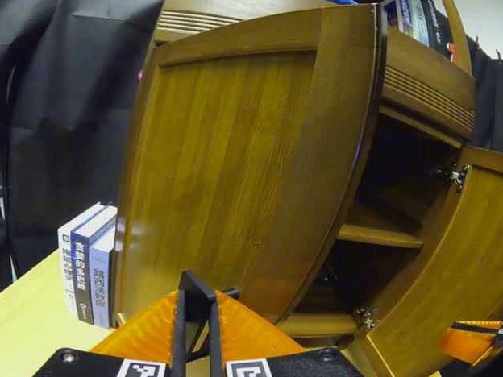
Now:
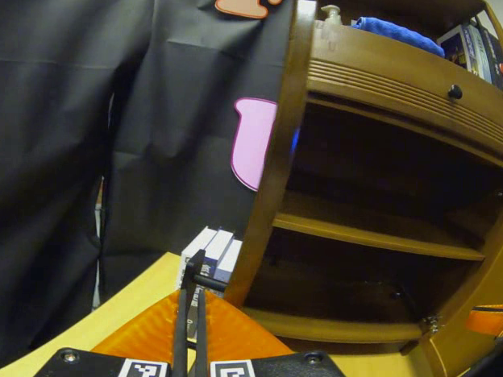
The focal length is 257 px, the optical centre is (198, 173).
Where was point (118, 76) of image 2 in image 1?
[13, 51]
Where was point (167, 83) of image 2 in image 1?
[66, 56]
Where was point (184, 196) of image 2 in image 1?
[84, 173]
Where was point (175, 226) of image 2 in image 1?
[78, 204]
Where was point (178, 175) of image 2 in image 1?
[76, 151]
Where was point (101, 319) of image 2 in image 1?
[1, 301]
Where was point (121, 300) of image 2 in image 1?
[21, 283]
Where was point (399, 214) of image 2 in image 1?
hidden
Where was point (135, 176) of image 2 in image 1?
[31, 153]
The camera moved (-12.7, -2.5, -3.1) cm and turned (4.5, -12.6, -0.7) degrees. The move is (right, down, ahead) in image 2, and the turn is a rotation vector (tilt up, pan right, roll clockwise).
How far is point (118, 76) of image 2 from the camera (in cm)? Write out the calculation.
Same point in image 1: (13, 51)
Lens distortion: too large to triangulate
Depth ≈ 56.2 cm
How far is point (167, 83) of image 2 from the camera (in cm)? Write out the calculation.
Same point in image 1: (66, 56)
Lens distortion: too large to triangulate
Depth ≈ 67.4 cm
